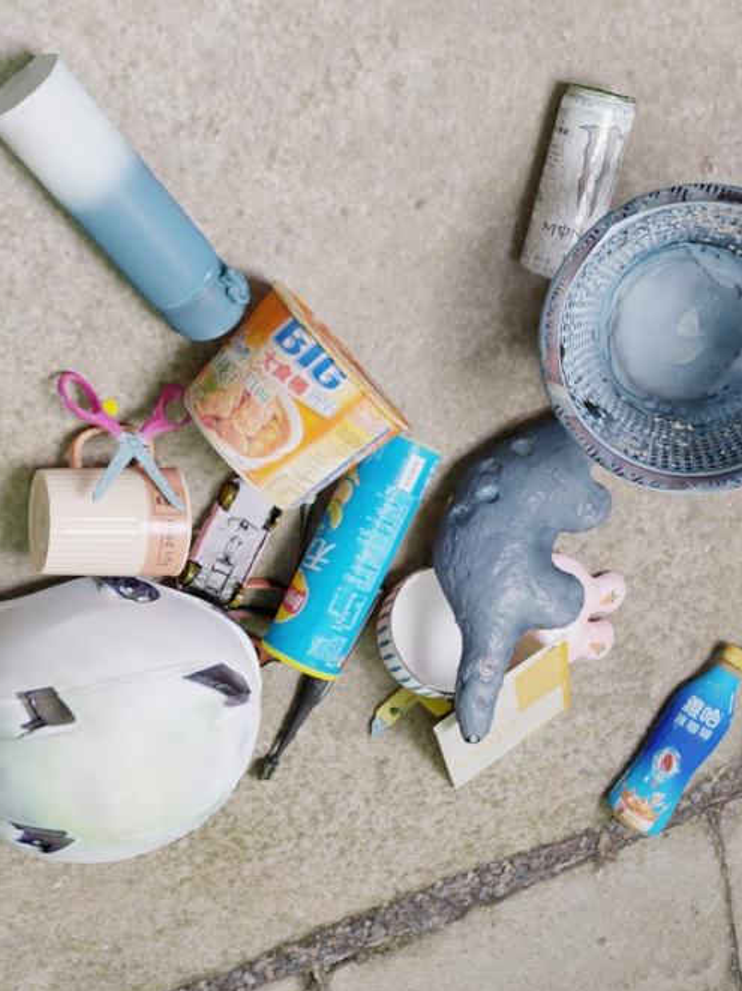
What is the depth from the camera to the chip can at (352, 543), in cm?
113.2
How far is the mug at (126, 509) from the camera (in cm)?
103.8
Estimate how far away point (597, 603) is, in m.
1.27
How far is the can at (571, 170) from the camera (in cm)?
109.2
